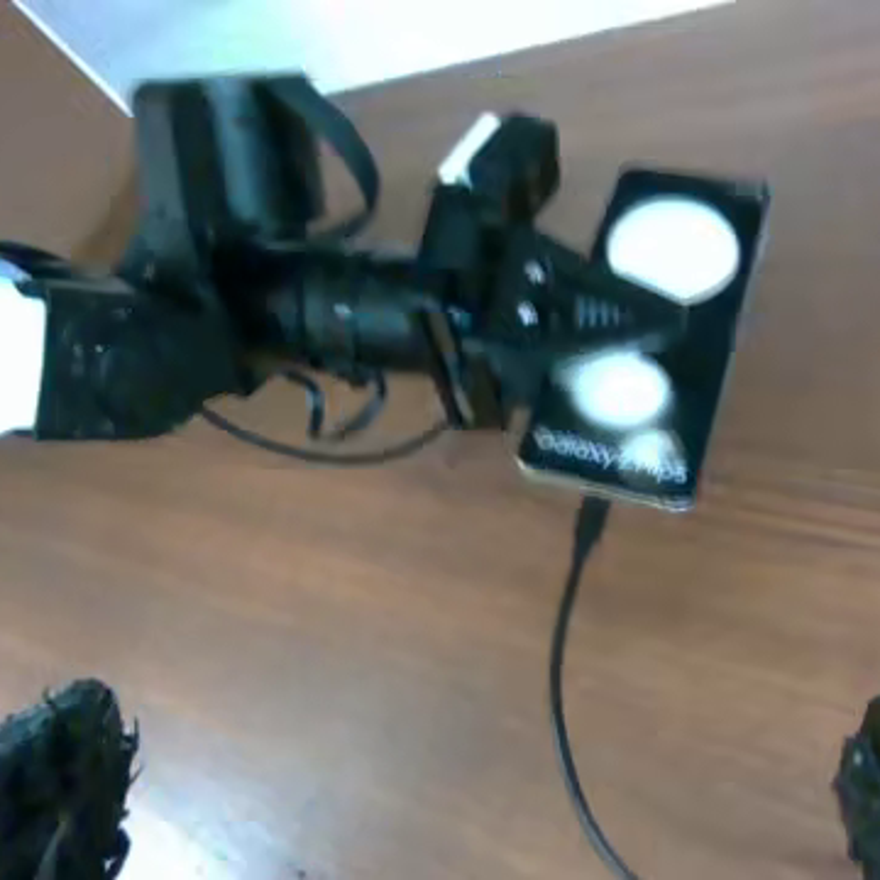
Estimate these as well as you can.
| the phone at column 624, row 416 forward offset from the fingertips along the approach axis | 22 cm. |
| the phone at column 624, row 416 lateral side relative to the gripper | Right. |
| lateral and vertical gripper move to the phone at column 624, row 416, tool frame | 5 cm right, 5 cm down. |
